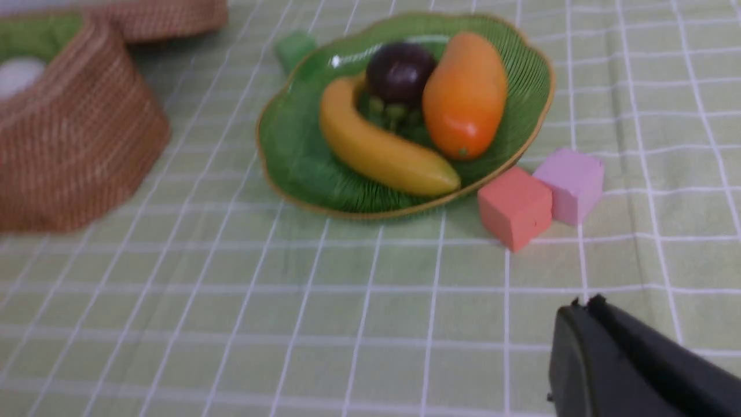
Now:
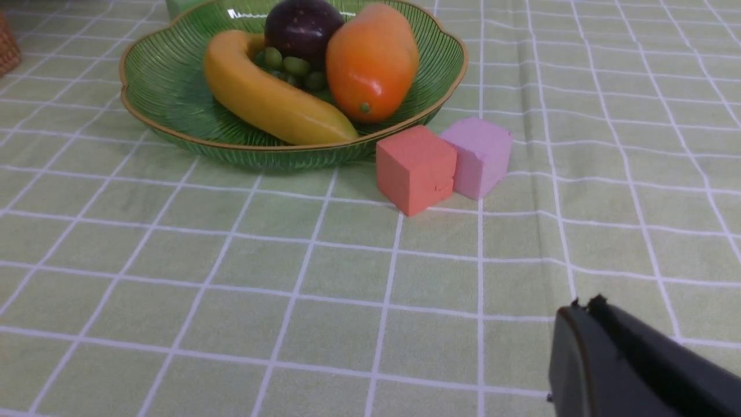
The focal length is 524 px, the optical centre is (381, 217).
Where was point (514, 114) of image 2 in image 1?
[606, 122]
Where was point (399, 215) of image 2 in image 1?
[506, 252]
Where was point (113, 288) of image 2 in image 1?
[290, 351]
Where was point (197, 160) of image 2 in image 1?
[329, 217]
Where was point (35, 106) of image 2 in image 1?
[193, 183]
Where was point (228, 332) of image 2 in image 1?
[384, 379]
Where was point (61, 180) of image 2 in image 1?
[230, 252]
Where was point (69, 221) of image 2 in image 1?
[245, 292]
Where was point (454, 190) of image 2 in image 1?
[553, 219]
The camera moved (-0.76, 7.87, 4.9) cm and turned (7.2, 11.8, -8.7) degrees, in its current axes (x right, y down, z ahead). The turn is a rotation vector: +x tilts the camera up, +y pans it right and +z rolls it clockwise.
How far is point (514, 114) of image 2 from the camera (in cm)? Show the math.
In image 1: (606, 122)
Lens distortion: small
With the camera's turn undone = (606, 122) rotated by (-7.2, -11.8, 8.7) degrees = (491, 217)
Shift in y = 217 - 114 = 103 px
Pixels from centre = 217 - 217 = 0 px
Depth = (focal length * move down - pixels from centre * move ahead) / shift = (524 * 7.87 - 0 * 4.9) / 103 = (4123.88 - 0) / 103 = 4123.88 / 103 = 40.0 cm
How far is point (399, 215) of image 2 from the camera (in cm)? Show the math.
In image 1: (506, 252)
Lens distortion: small
With the camera's turn undone = (506, 252) rotated by (-7.2, -11.8, 8.7) degrees = (386, 328)
Shift in y = 328 - 215 = 113 px
Pixels from centre = 328 - 217 = 111 px
Depth = (focal length * move down - pixels from centre * move ahead) / shift = (524 * 7.87 - 111 * 4.9) / 113 = (4123.88 - 543.9) / 113 = 3579.98 / 113 = 31.7 cm
